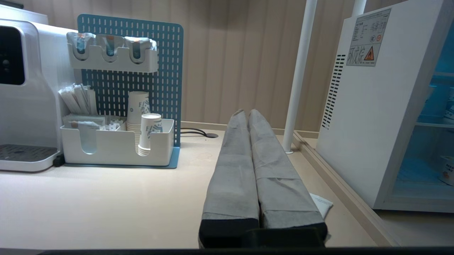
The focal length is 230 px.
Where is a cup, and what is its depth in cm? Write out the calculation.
Pixel: (151, 121)
Endpoints: (141, 130), (161, 132)
Size in pixels = sqrt((161 - 141)^2 + (132 - 130)^2) = 20 px
Real size: about 5.4 cm
Distance from the camera = focal length * real size / size in pixels = 230 * 5.4 / 20 = 62.1 cm
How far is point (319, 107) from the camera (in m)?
1.023
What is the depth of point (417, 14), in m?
0.446
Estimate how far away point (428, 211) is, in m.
0.562
